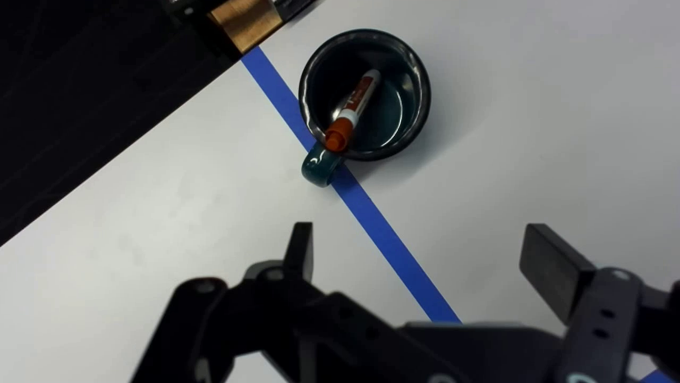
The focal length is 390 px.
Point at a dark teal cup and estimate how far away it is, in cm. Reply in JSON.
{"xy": [364, 49], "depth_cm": 32.3}
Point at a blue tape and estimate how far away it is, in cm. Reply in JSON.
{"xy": [411, 274], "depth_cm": 39.5}
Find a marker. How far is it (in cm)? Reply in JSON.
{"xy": [338, 132], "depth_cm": 28.7}
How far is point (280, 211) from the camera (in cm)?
40.0
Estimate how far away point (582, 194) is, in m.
0.384
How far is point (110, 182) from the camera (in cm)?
40.8
